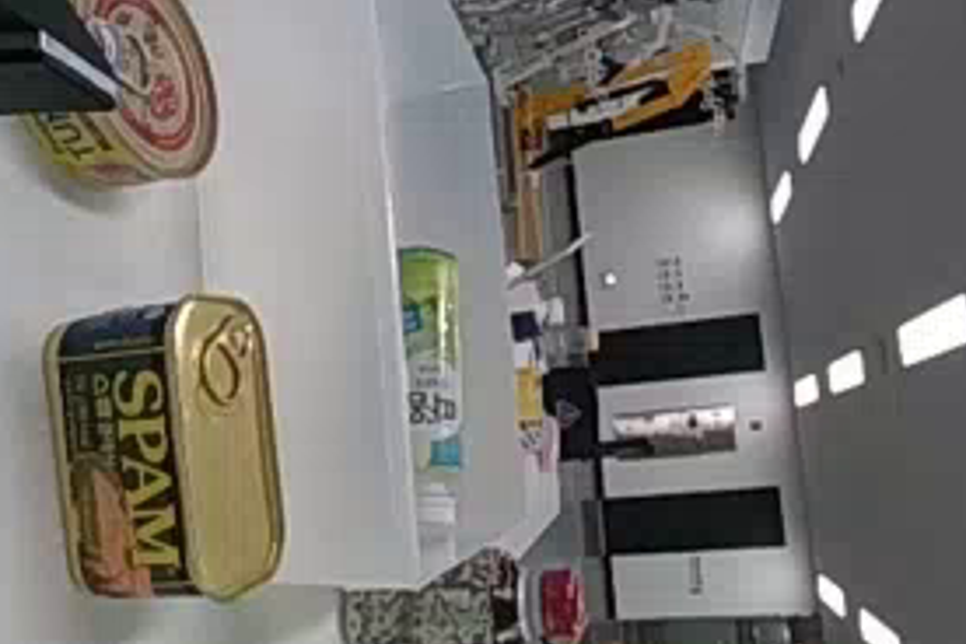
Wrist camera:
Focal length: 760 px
To pick up the rectangular can located at 155,369, how wide is it across? Answer: 7.3 cm
